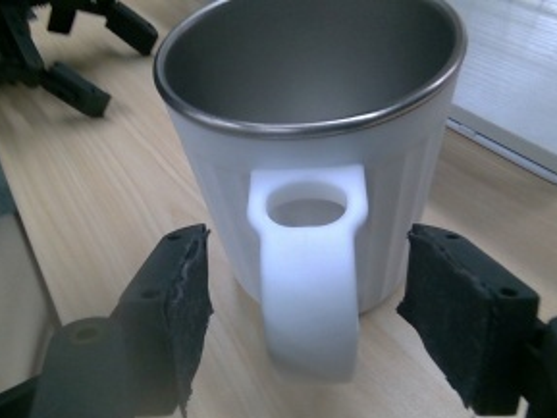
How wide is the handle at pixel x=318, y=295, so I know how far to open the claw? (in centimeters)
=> 1.7 centimeters
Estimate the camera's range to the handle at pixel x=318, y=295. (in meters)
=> 0.080 meters
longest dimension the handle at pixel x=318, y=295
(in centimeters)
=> 4.6 centimeters
